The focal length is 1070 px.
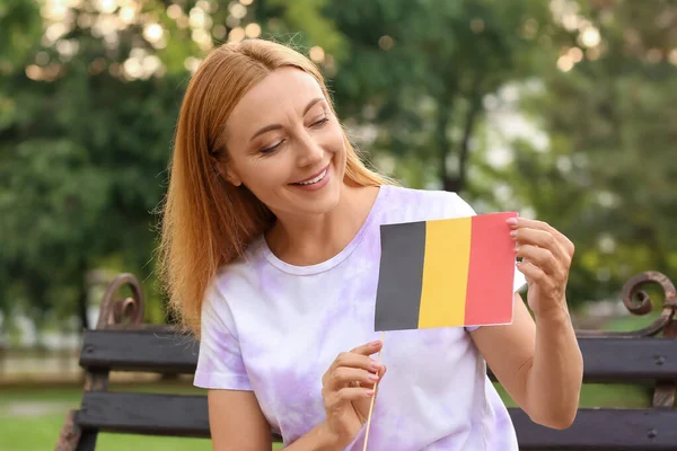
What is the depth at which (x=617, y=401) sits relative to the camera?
34.8 ft

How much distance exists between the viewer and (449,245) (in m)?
2.05

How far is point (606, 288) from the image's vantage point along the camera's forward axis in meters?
23.9

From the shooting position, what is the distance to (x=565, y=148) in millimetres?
20891

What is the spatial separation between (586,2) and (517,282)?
20295 millimetres

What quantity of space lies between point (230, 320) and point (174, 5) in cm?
1354

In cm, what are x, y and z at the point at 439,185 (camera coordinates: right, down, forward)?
(220, -87, 2344)

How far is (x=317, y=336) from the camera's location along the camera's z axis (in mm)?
2330

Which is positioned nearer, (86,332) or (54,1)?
(86,332)

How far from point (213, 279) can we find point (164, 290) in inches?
14.3

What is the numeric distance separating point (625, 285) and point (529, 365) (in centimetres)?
89

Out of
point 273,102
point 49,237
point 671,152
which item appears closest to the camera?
point 273,102

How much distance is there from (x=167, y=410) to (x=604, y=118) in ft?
57.3

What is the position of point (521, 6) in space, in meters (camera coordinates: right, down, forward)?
(3.81, -4.56, 22.28)

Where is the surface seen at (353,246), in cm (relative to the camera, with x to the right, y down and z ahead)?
(3, 5, 237)

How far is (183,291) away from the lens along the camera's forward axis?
8.46ft

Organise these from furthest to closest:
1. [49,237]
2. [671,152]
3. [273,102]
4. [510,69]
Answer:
[510,69]
[671,152]
[49,237]
[273,102]

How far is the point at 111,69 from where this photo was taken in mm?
16547

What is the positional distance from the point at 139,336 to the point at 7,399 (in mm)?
15140

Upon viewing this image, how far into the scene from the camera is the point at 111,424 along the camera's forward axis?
314cm

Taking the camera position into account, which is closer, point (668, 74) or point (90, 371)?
point (90, 371)

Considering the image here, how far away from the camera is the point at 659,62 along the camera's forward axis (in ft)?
63.5

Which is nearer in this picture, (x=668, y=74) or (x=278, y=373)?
(x=278, y=373)
